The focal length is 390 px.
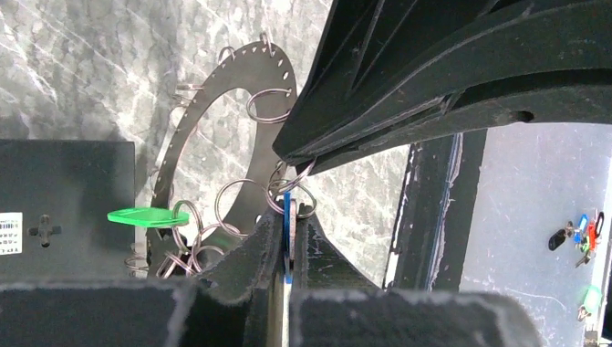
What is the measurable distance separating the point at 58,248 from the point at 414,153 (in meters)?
0.315

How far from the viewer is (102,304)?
0.033 meters

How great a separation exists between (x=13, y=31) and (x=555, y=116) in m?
0.266

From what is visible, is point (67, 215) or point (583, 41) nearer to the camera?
point (583, 41)

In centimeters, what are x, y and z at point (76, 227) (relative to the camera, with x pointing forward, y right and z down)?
(22.1, -12.8, 3.0)

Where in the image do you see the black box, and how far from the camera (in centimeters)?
(17, 218), 20.6 centimeters

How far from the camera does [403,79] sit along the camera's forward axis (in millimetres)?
106

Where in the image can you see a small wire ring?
(291, 184)

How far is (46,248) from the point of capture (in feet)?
0.702

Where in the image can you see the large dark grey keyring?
[200, 126]

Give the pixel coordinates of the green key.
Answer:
(140,215)

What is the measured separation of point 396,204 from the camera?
0.394 metres

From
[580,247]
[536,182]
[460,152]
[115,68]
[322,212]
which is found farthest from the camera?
[580,247]

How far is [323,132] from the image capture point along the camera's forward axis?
0.134 m

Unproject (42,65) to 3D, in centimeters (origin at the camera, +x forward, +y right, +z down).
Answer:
(22.7, -15.3, -6.3)

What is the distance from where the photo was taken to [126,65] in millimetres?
251

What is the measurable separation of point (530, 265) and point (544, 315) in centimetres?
9.9

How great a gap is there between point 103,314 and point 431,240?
0.425m

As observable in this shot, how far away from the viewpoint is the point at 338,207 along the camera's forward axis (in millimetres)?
353

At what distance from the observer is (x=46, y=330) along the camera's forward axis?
0.032m

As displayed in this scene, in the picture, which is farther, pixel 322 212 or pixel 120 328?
pixel 322 212
